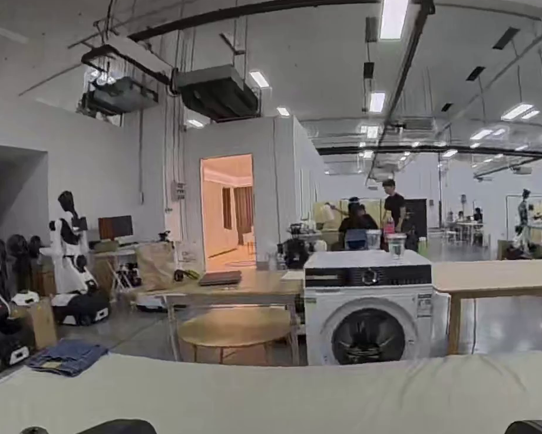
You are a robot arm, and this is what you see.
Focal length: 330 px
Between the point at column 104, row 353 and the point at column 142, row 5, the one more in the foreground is the point at column 104, row 353.
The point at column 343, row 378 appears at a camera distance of 93 centimeters.
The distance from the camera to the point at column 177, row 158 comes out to 667 centimeters.
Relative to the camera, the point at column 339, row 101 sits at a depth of 898 centimeters.
